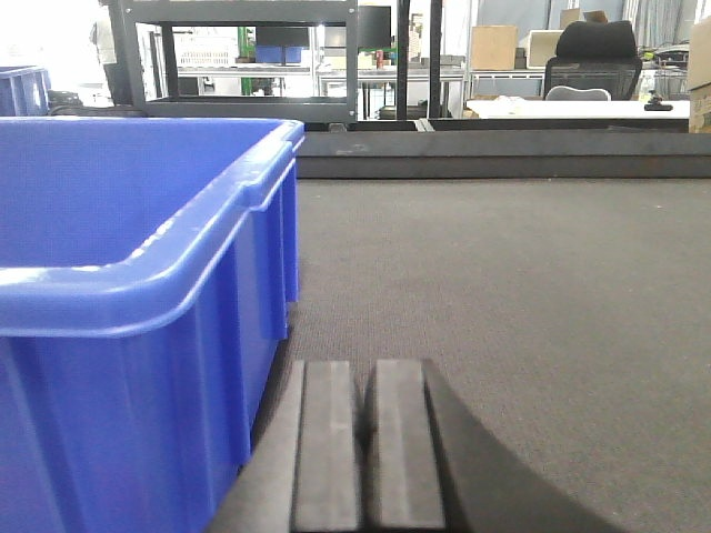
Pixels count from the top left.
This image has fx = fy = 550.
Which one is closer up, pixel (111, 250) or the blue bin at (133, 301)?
The blue bin at (133, 301) is closest.
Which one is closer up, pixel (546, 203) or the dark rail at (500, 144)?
Pixel (546, 203) is closest.
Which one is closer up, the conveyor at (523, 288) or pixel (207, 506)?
Pixel (207, 506) is closest.
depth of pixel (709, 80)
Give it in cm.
Roughly 111.1 centimeters from the viewpoint.
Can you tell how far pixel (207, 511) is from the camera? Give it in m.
Depth: 0.230 meters.
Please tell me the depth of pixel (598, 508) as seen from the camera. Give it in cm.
It's 28.6 centimeters away.
